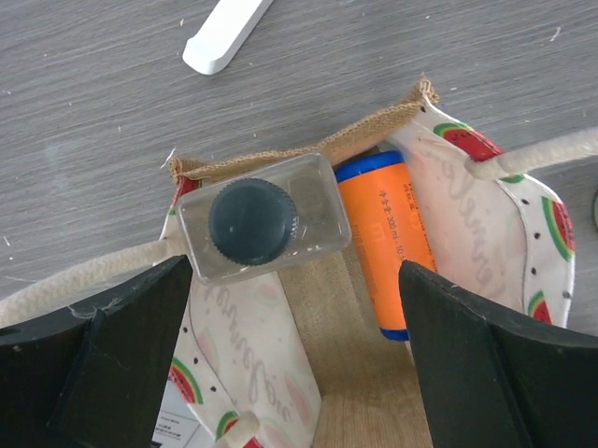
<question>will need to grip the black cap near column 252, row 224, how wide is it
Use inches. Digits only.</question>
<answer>1.4</answer>
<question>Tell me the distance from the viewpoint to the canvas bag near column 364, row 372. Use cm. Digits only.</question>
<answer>31.7</answer>
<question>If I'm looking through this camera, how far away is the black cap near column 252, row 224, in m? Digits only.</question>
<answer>0.142</answer>
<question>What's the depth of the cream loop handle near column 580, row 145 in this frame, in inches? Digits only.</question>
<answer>5.1</answer>
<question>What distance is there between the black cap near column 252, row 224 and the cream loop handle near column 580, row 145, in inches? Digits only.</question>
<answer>4.8</answer>
